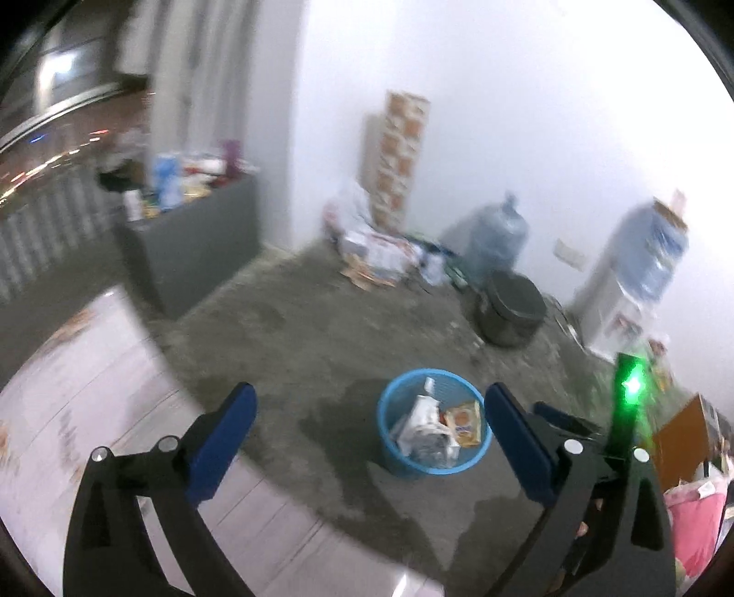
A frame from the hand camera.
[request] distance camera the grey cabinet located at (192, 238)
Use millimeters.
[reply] 838
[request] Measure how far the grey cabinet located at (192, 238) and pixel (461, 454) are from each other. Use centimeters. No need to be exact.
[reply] 105
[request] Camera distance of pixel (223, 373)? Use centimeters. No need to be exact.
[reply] 79
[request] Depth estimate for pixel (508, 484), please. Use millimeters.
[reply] 631
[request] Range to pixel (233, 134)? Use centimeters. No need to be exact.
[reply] 106
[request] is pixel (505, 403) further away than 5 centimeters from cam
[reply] yes
